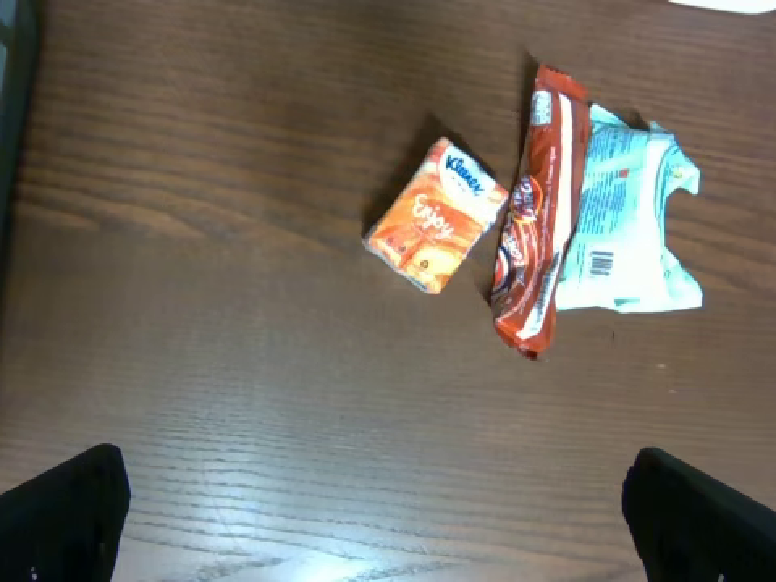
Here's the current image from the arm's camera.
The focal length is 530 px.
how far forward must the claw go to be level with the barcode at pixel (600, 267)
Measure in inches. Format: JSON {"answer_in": 8.0}
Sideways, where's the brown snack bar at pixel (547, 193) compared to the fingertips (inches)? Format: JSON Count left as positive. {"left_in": -3.9}
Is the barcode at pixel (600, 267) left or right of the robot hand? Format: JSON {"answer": "right"}
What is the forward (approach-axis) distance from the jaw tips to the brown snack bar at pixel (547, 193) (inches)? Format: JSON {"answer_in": 8.7}
